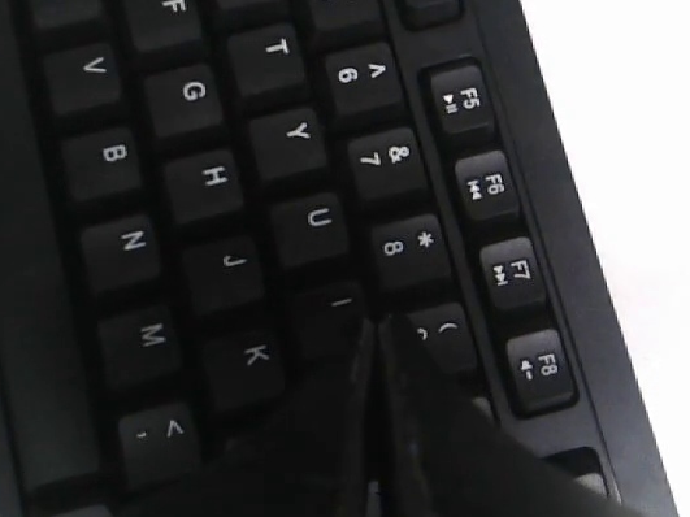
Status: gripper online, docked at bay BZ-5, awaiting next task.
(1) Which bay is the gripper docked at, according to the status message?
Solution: Bay BZ-5
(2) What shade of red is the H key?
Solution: It isn't red; it's black.
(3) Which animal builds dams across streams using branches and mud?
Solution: Beavers build dams across streams using branches and mud.
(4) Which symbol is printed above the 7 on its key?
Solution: An ampersand (&)
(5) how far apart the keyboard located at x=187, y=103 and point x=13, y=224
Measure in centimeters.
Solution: ~4.2 centimeters.
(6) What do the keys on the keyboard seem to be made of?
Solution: The keys seem to be made of plastic.
